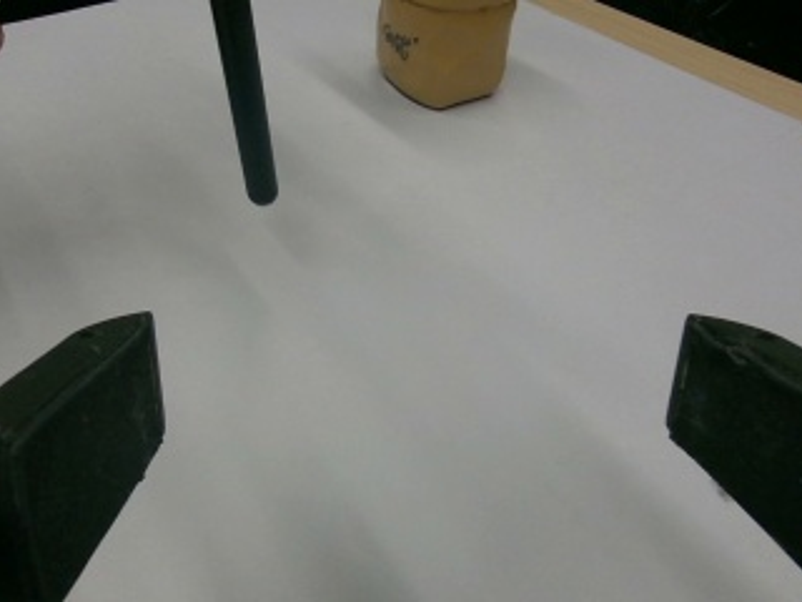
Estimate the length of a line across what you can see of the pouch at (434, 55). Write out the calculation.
Real size ~ 7.7 cm
Endpoints: (377, 55), (505, 55)
Size in the image = 505 - 377 = 128 px
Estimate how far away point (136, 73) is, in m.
0.354
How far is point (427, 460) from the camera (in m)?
0.176
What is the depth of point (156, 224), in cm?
25.3
